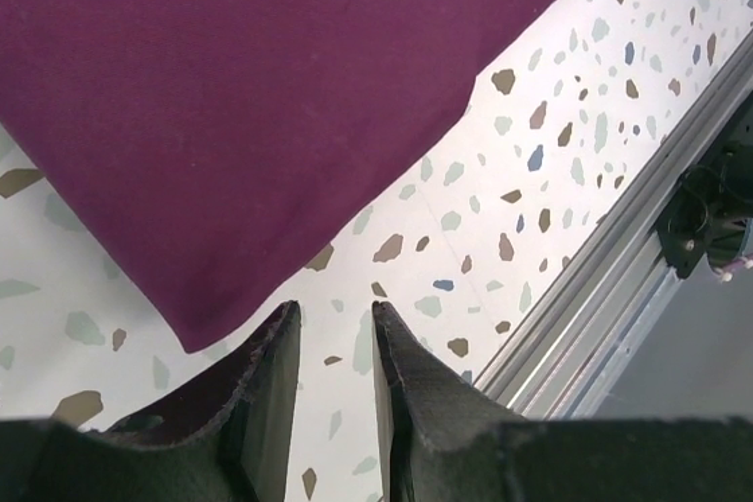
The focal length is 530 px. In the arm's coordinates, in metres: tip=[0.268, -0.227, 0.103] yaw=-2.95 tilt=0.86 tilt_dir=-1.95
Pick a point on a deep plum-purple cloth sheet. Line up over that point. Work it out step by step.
Deep plum-purple cloth sheet: pixel (218, 67)
Where the gripper would land: (264, 268)
Gap right in the picture ~ -0.014 m
Gap up in the picture ~ 0.071 m
Picture right, in the arm's axes = (cos(yaw), sin(yaw)) = (cos(-2.95), sin(-2.95)) = (-0.982, -0.190)
Picture up, in the arm's axes = (-sin(yaw), cos(yaw)) = (0.190, -0.982)
Move = gap right * picture right + gap up * picture up = -0.014 * (-0.982, -0.190) + 0.071 * (0.190, -0.982) = (0.027, -0.067) m
Target = tip + move = (0.268, -0.227) + (0.027, -0.067) = (0.295, -0.294) m
Length of the move = sqrt(0.027**2 + (-0.067)**2) = 0.072 m
Lined up before the move (within 0.02 m)? 0.072 >= 0.02, so no
